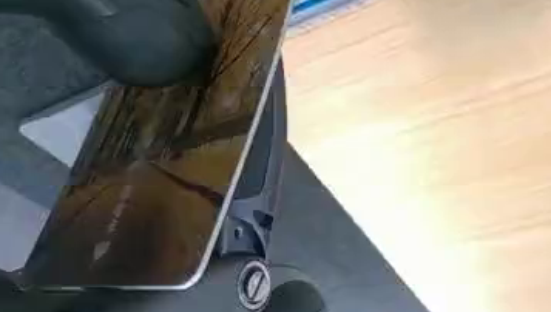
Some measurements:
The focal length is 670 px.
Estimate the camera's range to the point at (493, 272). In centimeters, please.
46.5
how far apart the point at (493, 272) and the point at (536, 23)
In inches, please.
9.3
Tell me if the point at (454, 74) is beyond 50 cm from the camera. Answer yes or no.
No
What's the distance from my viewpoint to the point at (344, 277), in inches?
97.5
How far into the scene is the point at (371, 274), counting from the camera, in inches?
97.5
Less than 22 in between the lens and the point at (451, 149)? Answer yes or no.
Yes
